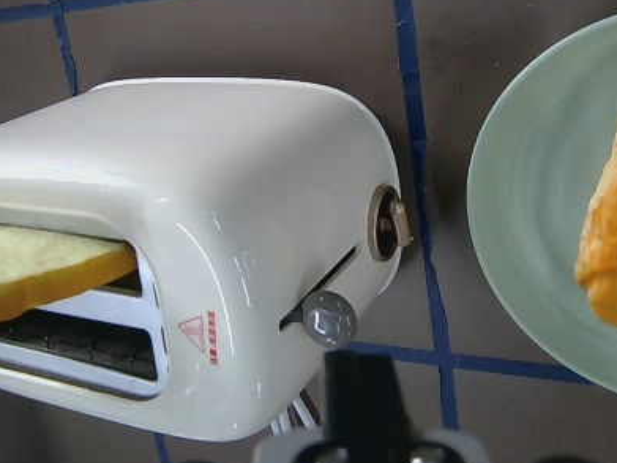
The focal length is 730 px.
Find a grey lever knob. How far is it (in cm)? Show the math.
Position in the image: (329, 315)
Edge pixels: (303, 319), (355, 319)
Apparent size = 355 - 303 = 52 px
Physical size ~ 2.1 cm
Distance = focal length * physical size / apparent size = 730 * 2.1 / 52 = 29.5 cm
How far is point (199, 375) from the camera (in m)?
0.30
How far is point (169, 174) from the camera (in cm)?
28.9
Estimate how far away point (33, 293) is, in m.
0.27
